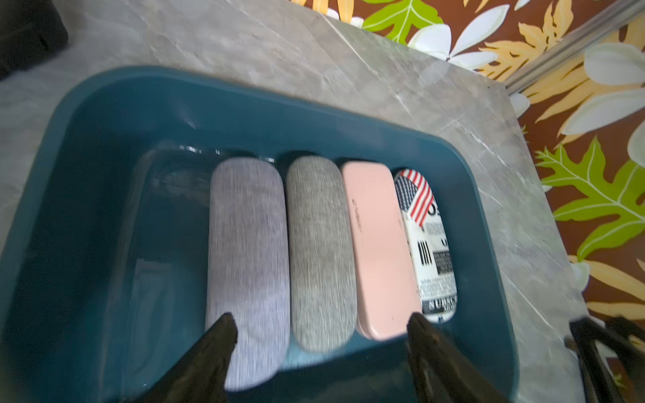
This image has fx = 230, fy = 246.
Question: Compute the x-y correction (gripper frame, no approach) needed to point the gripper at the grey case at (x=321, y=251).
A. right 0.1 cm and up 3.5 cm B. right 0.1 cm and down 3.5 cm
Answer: B

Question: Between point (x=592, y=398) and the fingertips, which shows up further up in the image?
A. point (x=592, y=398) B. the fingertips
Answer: B

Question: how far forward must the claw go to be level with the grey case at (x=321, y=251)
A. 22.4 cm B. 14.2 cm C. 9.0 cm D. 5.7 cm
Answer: C

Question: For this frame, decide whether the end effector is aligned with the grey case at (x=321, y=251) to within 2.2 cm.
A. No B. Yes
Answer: A

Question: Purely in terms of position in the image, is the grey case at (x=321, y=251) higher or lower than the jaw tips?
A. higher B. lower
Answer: A

